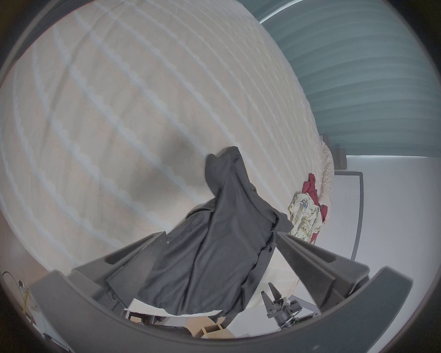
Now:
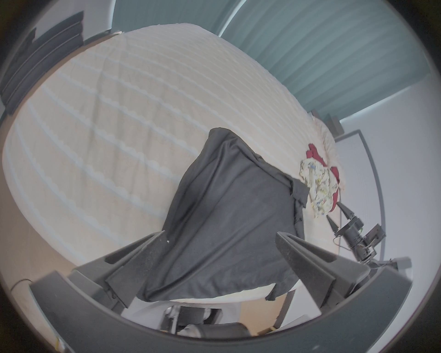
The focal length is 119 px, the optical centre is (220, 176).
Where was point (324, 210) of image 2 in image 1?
hidden
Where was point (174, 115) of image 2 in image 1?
[155, 110]
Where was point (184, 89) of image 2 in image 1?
[185, 72]
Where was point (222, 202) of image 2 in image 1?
[189, 241]
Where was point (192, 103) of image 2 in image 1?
[188, 96]
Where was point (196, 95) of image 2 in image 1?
[199, 85]
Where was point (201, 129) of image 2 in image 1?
[188, 139]
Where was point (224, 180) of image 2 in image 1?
[198, 216]
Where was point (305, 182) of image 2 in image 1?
[291, 217]
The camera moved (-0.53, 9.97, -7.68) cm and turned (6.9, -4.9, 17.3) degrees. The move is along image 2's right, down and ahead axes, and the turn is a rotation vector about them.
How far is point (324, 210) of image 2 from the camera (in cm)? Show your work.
Match in image 1: hidden, so can't triangulate
Depth ≈ 47.1 cm
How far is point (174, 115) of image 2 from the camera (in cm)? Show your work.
Match in image 1: (155, 110)
Lens distortion: too large to triangulate
Depth ≈ 27.2 cm
